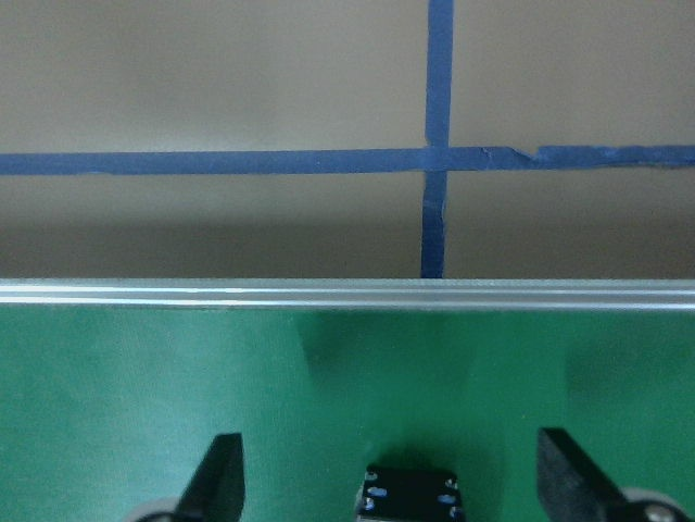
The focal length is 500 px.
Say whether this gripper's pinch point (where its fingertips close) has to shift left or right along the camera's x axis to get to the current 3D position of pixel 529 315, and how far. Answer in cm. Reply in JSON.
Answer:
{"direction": "right", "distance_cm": 4.4}

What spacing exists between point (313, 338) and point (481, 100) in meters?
0.121

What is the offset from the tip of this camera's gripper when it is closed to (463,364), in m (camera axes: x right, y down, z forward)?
(0.025, -0.024, 0.005)

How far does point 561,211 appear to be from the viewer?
0.217m

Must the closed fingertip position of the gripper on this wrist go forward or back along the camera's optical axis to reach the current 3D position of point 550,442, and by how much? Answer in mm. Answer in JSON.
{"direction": "back", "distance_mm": 23}

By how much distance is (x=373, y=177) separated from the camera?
222mm

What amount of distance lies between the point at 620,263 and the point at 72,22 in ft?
0.858

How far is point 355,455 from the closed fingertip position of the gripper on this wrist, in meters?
0.022

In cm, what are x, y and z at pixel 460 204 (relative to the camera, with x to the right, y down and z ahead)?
(4.9, -2.5, 22.1)

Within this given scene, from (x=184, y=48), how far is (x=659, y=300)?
8.10 inches

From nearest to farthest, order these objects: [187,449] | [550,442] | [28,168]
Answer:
[550,442] → [187,449] → [28,168]

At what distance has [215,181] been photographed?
23.1 centimetres

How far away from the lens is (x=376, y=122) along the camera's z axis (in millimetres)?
216

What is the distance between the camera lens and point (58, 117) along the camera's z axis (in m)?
0.231

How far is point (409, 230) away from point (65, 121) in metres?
0.165

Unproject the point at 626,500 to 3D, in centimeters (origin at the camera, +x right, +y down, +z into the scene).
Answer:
(6.1, 5.3, 11.1)

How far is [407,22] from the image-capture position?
0.204 meters

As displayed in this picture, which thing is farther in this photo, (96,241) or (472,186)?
(96,241)

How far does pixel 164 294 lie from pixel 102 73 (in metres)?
0.115

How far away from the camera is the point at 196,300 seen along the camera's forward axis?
0.563ft

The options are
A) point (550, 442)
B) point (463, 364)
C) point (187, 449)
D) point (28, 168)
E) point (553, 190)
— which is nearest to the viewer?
point (550, 442)

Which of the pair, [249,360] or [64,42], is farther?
[64,42]

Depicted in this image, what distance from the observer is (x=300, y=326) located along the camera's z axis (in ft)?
0.554

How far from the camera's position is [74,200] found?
241mm

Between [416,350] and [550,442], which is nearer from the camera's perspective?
[550,442]

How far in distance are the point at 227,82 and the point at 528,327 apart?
0.521ft

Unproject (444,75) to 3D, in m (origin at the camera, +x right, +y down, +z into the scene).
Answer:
(0.040, -0.077, 0.208)
